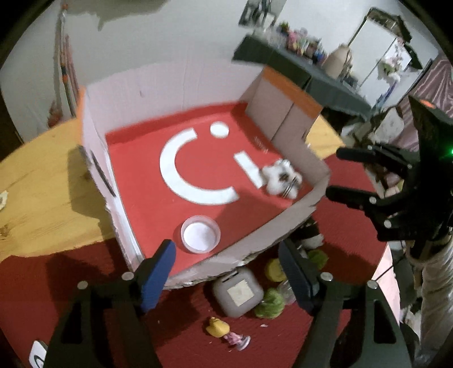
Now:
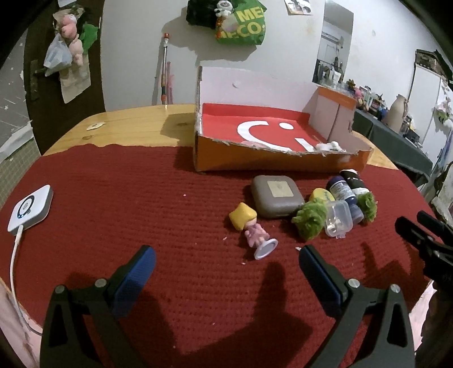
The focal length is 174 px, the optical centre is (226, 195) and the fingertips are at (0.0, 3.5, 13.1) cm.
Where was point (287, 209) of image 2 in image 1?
[251, 306]
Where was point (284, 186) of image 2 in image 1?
[243, 289]
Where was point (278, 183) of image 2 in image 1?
[237, 288]
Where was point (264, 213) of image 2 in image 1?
[232, 316]
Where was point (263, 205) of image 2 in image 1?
[231, 315]
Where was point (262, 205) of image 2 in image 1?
[230, 315]
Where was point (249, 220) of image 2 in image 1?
[225, 334]
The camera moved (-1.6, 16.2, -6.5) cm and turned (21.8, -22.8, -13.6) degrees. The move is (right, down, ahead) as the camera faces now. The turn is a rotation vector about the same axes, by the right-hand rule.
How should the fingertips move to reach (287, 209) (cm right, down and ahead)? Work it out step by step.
In image 1: (251, 306)
Lens distortion: too large to triangulate
Estimated depth ≈ 15.0 cm
Right of the camera ≈ 5.5 cm
Down from the camera ≈ 1.2 cm
Offset = (right, down, depth) − fingertips = (5.5, 1.2, 15.0) − (0.0, 3.5, 13.1) = (5.5, -2.3, 1.9) cm
Between the fingers? no
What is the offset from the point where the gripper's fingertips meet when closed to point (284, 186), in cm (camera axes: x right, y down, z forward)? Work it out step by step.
In image 1: (243, 289)
Lens distortion: significant, but it mostly cancels in the depth
Corrected for the turn = (243, 289) rotated by (-21.8, 22.8, 13.6) degrees = (296, 440)
Parallax in y = 440 − 186 = 254 px
Pixels from centre = 440 − 195 = 245 px
Depth = (focal length × move down − pixels from centre × move ahead) ÷ parallax = (174 × 16.2 − 245 × (-6.5)) ÷ 254 = (2818.8 − (-1592.5)) ÷ 254 = 4411.3 ÷ 254 = 17.4 cm
Right of the camera = (x − centre x) × depth ÷ focal length = (284 − 226) × 17.4 ÷ 174 = 5.8 cm
Down from the camera = (y − centre y) × depth ÷ focal length = (186 − 195) × 17.4 ÷ 174 = -0.9 cm
Offset = (right, down, depth) − fingertips = (5.8, -0.9, 17.4) − (0.0, 3.5, 13.1) = (5.8, -4.4, 4.3) cm
Between the fingers? no
